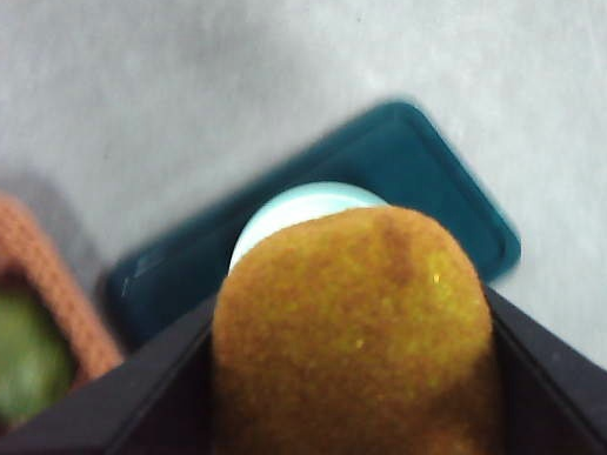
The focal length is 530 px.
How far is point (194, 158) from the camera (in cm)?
40.5
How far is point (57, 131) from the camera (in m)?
0.40
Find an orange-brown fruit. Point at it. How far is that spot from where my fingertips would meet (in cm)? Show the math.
Where the fingertips would meet: pixel (360, 301), depth: about 12.3 cm
Orange-brown fruit: pixel (353, 332), depth: about 9.0 cm
Ahead = object depth - fingertip depth = 9.0 - 12.3 = -3.3 cm
Right of the fingertips: about -0.1 cm
Down from the fingertips: about -0.3 cm
Distance = sqrt(ahead^2 + right^2 + down^2) = sqrt((-3.3)^2 + (-0.1)^2 + (-0.3)^2) = 3.3 cm
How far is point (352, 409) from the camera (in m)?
0.09
